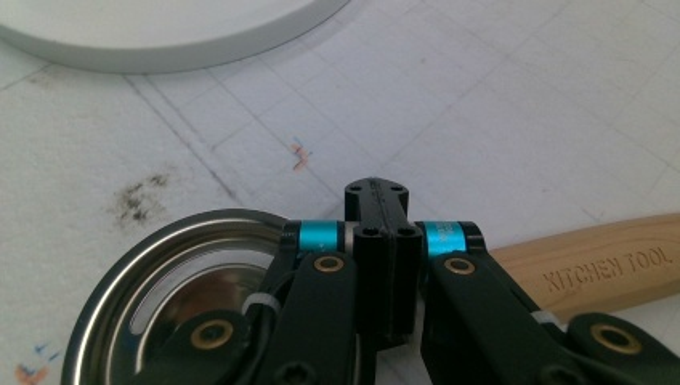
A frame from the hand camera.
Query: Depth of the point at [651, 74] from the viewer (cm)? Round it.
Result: 15 centimetres
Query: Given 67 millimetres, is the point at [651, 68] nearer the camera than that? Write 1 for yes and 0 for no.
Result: 0
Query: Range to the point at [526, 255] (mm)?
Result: 93 millimetres
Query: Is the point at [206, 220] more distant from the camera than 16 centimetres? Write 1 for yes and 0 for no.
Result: 0
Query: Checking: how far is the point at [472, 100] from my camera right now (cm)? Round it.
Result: 14 centimetres
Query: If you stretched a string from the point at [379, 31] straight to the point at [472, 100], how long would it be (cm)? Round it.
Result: 5 centimetres
